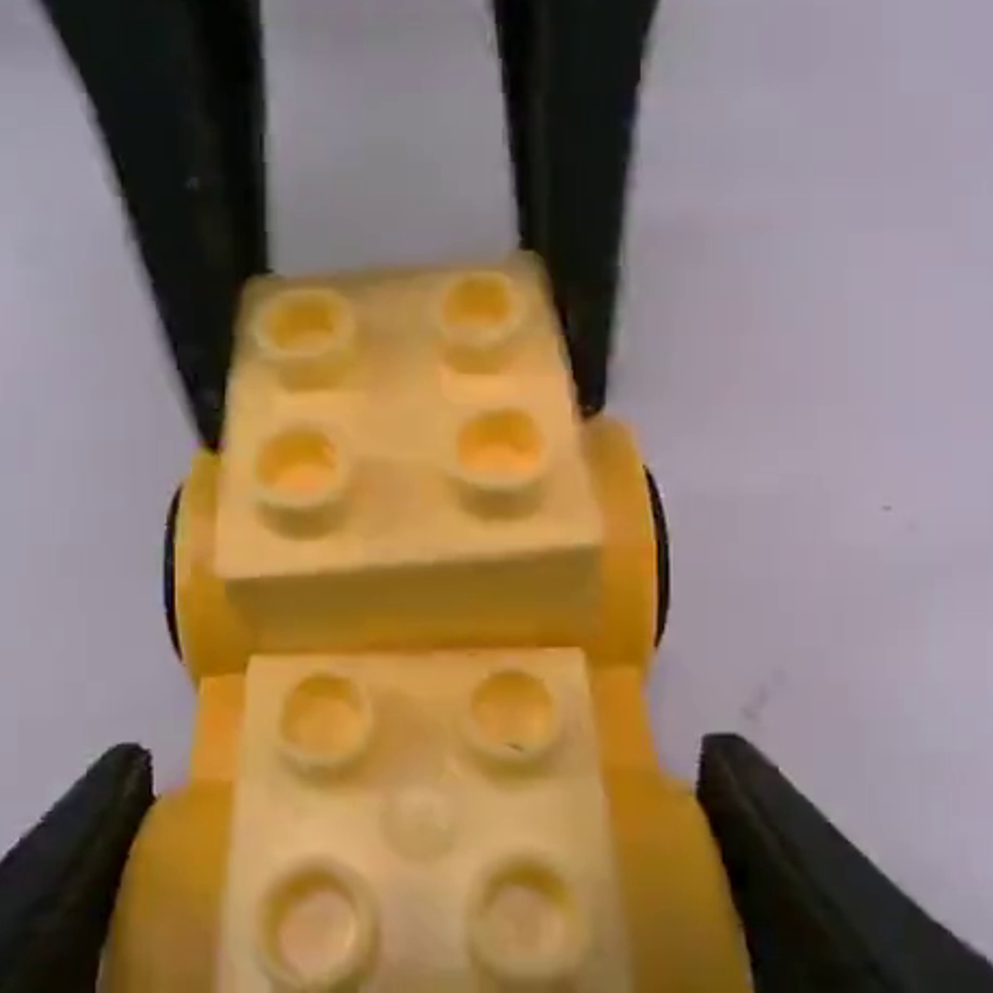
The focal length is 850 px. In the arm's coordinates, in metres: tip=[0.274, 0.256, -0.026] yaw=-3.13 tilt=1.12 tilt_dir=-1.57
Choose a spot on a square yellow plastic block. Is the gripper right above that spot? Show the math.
Square yellow plastic block: at (401, 368)
Spot straight below the gripper: (441, 794)
Error right in the picture ≈ -0.004 m
Error up in the picture ≈ 0.029 m
Picture right, in the arm's axes = (cos(yaw), sin(yaw)) = (cos(-3.13), sin(-3.13)) = (-1.000, -0.012)
Picture up, in the arm's axes = (-sin(yaw), cos(yaw)) = (0.012, -1.000)
Move = error right · picture right + error up · picture up = -0.004 · (-1.000, -0.012) + 0.029 · (0.012, -1.000) = (0.004, -0.029) m
Target = tip + move = (0.274, 0.256) + (0.004, -0.029) = (0.278, 0.227) m
Length of the move = √(0.004² + (-0.029)²) = 0.029 m
Lined up (within 0.02 m)? 0.029 ≥ 0.02, so no
